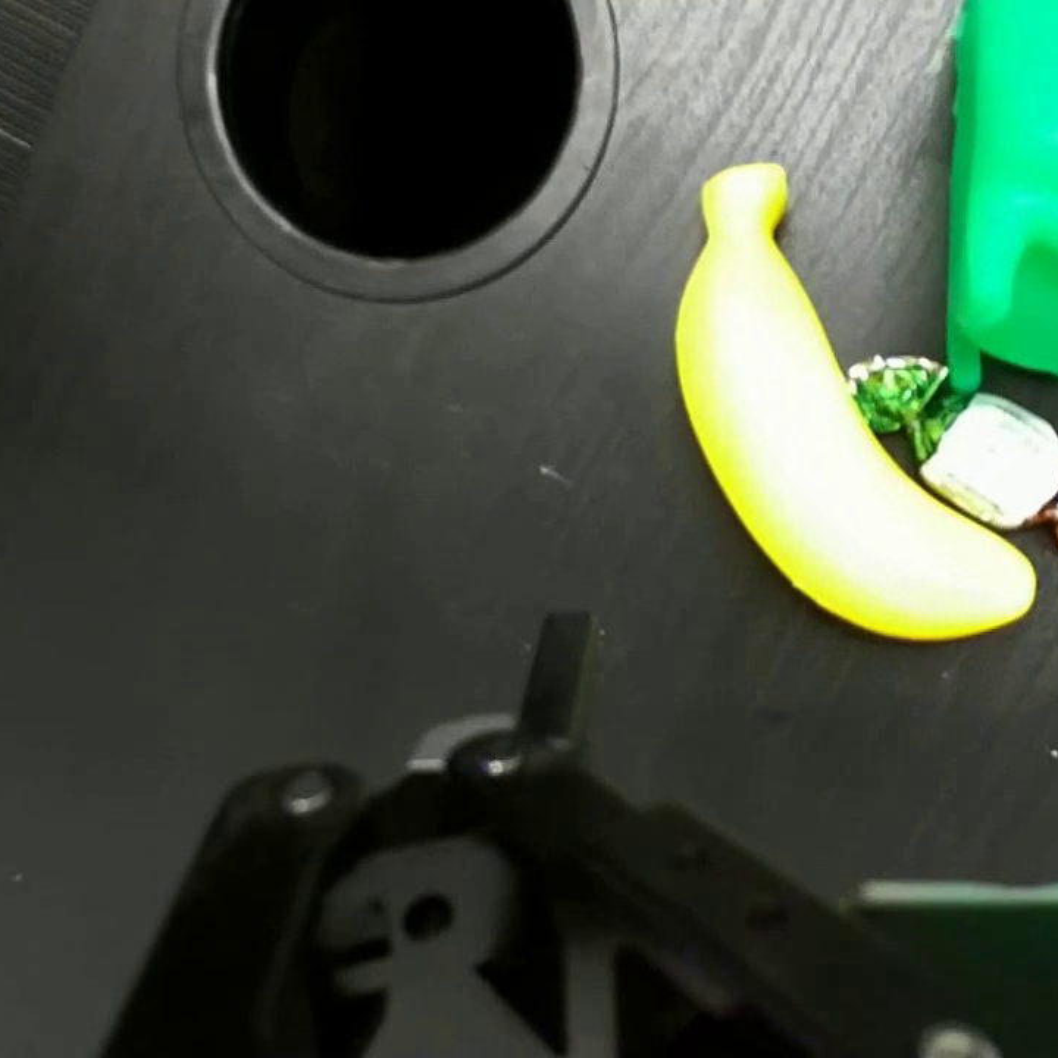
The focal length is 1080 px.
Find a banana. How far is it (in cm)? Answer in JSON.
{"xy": [873, 548], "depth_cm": 19.8}
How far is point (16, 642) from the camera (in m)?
0.231
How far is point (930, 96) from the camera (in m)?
0.207
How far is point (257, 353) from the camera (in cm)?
22.1
